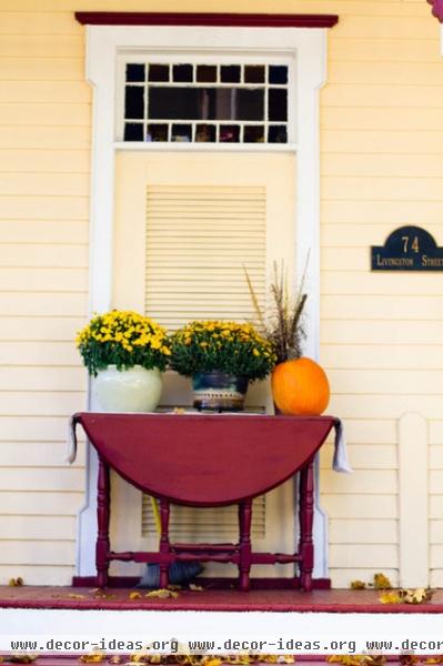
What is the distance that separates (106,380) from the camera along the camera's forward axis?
17.9 ft

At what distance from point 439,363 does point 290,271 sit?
36.2 inches

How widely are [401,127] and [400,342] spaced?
45.7 inches

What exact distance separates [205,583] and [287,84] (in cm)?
269

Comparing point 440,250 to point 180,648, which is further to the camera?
point 440,250

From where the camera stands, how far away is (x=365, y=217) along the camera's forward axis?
5930 millimetres

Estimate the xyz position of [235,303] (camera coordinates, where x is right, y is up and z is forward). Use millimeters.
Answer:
(77, 157, 5941)

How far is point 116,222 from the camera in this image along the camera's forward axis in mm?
5945

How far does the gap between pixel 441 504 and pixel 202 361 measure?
1.45 metres

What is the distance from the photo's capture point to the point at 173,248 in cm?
597

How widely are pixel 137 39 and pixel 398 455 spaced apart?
2.62 m

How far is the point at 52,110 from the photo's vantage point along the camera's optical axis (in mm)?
5984

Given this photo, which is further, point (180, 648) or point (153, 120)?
point (153, 120)

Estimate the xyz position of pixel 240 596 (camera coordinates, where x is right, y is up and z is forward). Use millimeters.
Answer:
(88, -1234, 5223)

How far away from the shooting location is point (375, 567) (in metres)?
5.70

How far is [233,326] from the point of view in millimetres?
5621

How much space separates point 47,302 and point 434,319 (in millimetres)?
2043

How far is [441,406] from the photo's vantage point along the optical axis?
5.82m

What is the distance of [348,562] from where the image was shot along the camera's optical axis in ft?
18.7

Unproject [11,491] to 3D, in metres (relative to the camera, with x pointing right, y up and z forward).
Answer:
(-1.08, -0.81, 5.73)
